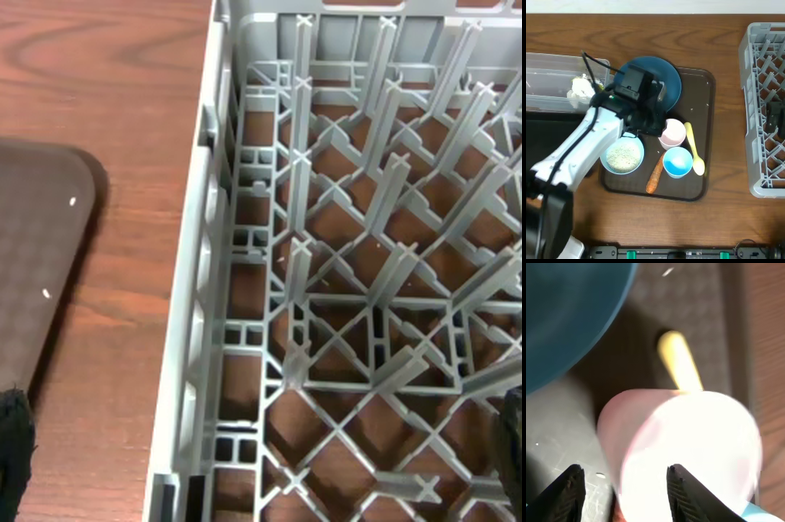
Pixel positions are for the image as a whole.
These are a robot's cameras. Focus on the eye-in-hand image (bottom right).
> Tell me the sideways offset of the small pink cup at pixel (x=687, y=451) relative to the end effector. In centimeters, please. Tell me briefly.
Just about 3.1cm to the right.
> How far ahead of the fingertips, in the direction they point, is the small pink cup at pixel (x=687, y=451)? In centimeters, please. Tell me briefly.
1.6cm or so.
